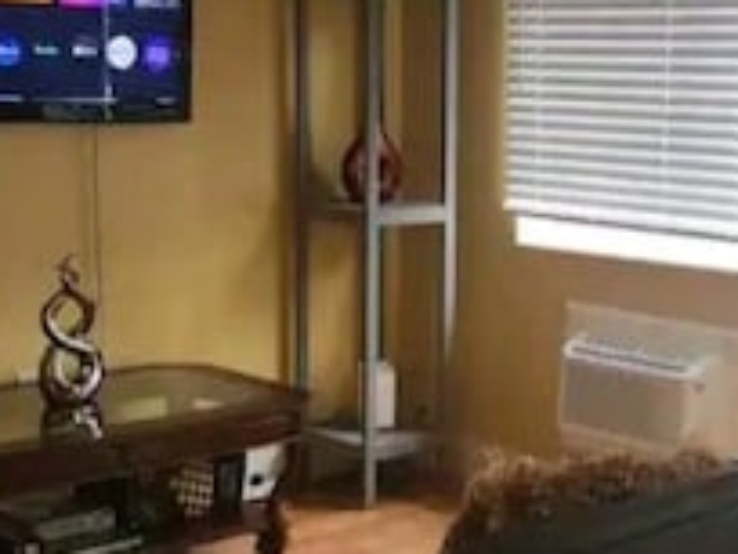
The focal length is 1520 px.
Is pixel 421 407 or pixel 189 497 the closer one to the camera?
pixel 189 497

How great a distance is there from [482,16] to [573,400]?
117 centimetres

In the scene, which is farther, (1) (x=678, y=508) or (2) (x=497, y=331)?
(2) (x=497, y=331)

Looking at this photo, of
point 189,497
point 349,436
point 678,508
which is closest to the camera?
point 678,508

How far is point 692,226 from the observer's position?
402cm

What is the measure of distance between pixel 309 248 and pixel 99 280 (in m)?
0.69

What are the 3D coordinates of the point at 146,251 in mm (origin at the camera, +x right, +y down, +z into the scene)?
(-601, -71, 4245)

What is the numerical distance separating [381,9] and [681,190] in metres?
1.09

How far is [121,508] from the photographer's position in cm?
373

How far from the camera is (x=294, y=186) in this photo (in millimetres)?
4527

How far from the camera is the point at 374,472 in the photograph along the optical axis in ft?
14.8

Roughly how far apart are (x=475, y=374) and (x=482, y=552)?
3.32 meters

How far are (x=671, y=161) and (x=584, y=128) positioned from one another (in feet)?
1.02

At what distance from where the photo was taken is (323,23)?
4.54 metres

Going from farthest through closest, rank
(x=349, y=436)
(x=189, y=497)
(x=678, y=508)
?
(x=349, y=436)
(x=189, y=497)
(x=678, y=508)

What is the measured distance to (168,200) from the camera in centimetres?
426

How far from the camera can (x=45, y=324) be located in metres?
3.77

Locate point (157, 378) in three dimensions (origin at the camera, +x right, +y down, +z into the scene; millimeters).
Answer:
(-549, 264, 4095)

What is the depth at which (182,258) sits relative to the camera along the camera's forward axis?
14.2ft

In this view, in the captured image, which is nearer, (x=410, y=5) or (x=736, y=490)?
(x=736, y=490)

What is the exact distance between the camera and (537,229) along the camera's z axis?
4451mm

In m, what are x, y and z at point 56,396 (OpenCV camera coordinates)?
(-0.73, 0.28, 3.72)

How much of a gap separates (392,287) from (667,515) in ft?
11.4
